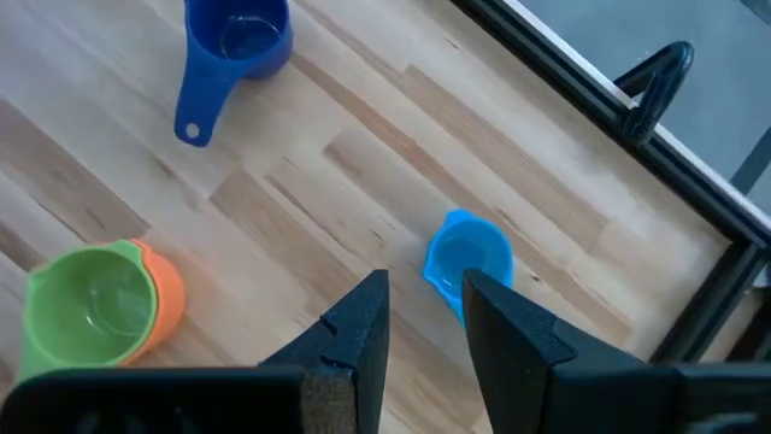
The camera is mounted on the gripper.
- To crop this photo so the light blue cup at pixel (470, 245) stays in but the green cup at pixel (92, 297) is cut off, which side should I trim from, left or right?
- Left.
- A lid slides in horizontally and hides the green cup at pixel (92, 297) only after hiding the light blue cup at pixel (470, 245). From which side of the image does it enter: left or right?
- Right.
